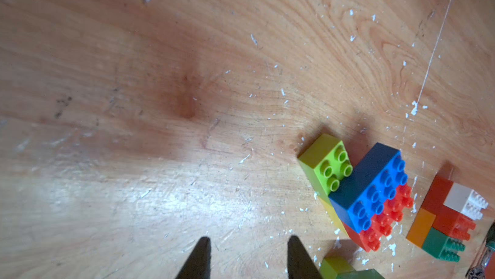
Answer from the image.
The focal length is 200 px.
> Considering only the green brick at (443, 246) and the blue brick at (370, 185), is the blue brick at (370, 185) in the background or the foreground?
the foreground
> To grab the blue brick at (370, 185), should the gripper head right or left in the camera's view?
right
> After applying np.flipud to the image, which would appear higher, the blue brick at (370, 185) or the green brick at (443, 246)?
the green brick
> Rejecting the object shown lower in the frame, which of the blue brick at (370, 185) or the green brick at (443, 246) would be chosen?
the blue brick
> In a depth map from this camera where larger values mean farther, would the blue brick at (370, 185) have a larger value than the green brick at (443, 246)?
no
